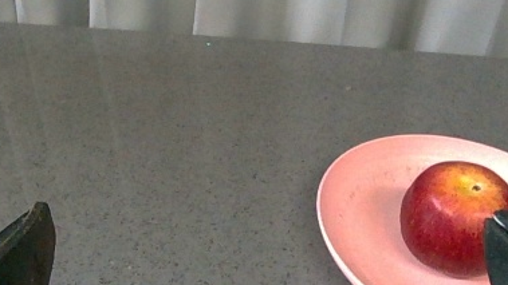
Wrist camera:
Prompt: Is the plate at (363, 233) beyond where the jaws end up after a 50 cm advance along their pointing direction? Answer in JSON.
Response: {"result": false}

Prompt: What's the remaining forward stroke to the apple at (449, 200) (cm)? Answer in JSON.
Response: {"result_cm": 20.6}

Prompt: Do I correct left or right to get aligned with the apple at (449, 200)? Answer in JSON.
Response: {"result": "right"}

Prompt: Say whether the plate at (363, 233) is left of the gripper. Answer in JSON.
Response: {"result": false}

